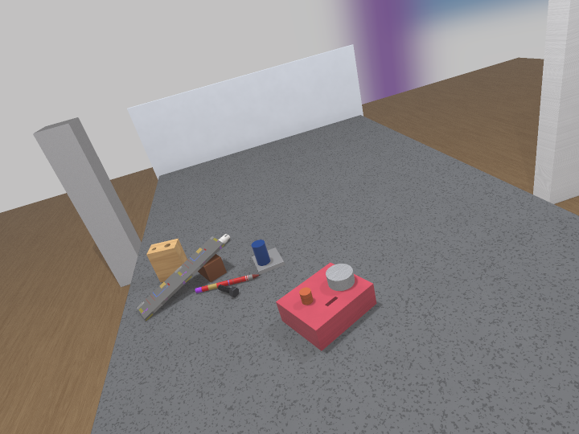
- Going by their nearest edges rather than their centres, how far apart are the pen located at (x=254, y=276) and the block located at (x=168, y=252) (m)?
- Roughly 0.074 metres
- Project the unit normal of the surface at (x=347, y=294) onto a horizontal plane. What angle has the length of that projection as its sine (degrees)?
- Roughly 1 degree
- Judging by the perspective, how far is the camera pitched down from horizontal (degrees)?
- Roughly 28 degrees
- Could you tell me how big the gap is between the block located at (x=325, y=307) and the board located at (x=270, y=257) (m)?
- Roughly 0.128 metres
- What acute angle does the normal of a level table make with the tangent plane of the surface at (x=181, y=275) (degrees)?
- Roughly 74 degrees
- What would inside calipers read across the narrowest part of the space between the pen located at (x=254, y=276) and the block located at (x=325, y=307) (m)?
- Roughly 0.138 metres
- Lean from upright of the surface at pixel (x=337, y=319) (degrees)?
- Roughly 1 degree
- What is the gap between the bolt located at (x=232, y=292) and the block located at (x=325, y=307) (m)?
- Roughly 0.130 metres
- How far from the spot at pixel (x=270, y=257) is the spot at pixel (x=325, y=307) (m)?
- Roughly 0.253 metres
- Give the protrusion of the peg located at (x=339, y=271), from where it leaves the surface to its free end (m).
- Roughly 0.022 metres
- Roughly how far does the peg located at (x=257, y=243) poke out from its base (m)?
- Roughly 0.048 metres
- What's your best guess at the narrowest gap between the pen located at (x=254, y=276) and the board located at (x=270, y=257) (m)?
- Roughly 0.006 metres
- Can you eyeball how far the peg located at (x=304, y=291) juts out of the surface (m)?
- Roughly 0.021 metres
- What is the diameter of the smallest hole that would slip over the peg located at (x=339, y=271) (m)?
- Roughly 0.046 metres
